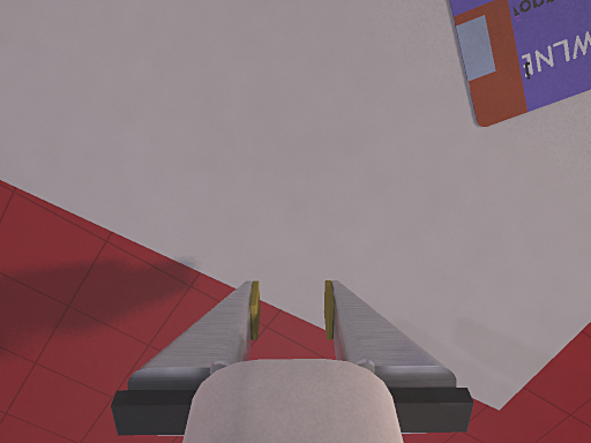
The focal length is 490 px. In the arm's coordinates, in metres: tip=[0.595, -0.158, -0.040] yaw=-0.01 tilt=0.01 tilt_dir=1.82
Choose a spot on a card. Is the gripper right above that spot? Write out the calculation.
Card: at (523, 53)
Where the gripper would land: (292, 243)
Error right in the image ≈ 0.081 m
Error up in the image ≈ 0.075 m
Image right, in the arm's axes = (cos(yaw), sin(yaw)) = (cos(-0.01), sin(-0.01)) = (1.000, -0.010)
Image up, in the arm's axes = (-sin(yaw), cos(yaw)) = (0.010, 1.000)
Move = error right × image right + error up × image up = 0.081 × (1.000, -0.010) + 0.075 × (0.010, 1.000) = (0.082, 0.074) m
Goal = tip + move = (0.595, -0.158) + (0.082, 0.074) = (0.677, -0.084) m
Length of the move = √(0.082² + 0.074²) = 0.110 m
Lined up (within 0.02 m)? 0.110 ≥ 0.02, so no
